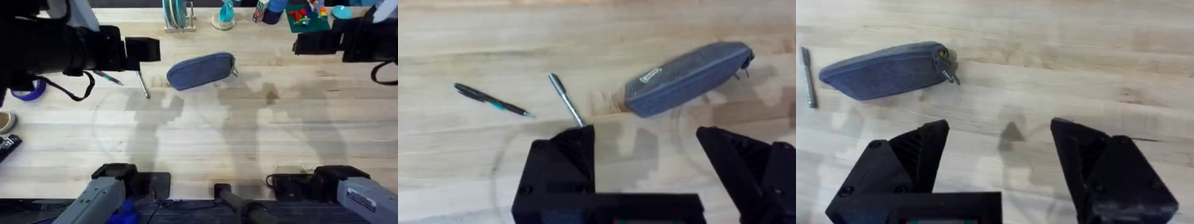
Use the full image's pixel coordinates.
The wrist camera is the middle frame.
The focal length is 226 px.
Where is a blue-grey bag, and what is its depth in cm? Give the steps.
Position in the image: (687, 78)
Edges: (625, 106), (749, 47)
Size in the image = √((749 - 625)² + (106 - 47)²) = 137 px
Real size ≈ 21.9 cm
Distance from the camera = focal length × real size / size in the image = 226 × 21.9 / 137 = 36.1 cm
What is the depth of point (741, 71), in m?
0.465
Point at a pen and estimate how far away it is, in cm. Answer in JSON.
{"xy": [562, 91], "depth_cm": 41.2}
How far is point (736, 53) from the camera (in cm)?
36.1
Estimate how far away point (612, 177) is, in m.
0.410
